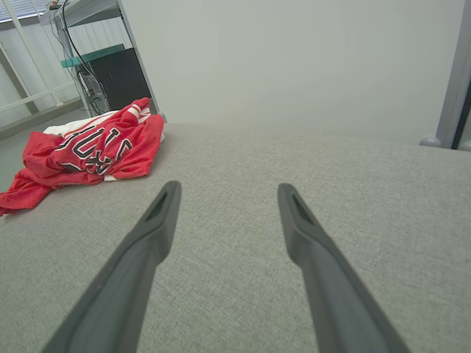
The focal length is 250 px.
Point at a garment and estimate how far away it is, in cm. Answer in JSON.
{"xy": [87, 153], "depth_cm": 34.3}
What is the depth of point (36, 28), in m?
2.22
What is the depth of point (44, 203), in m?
0.36
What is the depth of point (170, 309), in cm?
17.8
